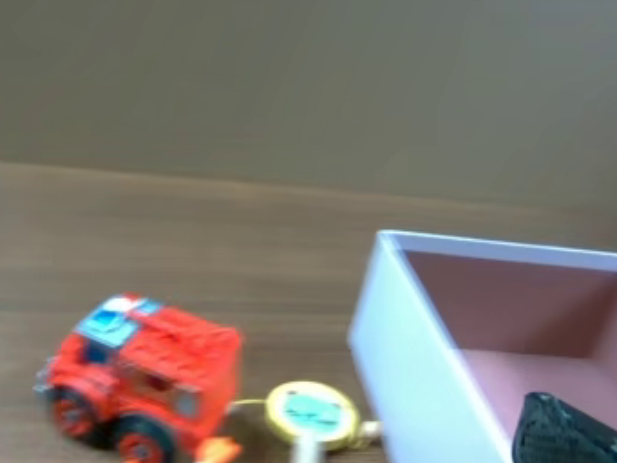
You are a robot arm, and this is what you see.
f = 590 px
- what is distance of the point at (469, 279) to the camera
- 41.9 cm
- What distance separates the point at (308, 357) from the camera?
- 40.5 cm
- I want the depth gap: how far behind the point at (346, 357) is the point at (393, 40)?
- 17.7 cm
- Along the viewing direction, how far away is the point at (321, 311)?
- 45.3 cm
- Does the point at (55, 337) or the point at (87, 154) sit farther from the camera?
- the point at (87, 154)
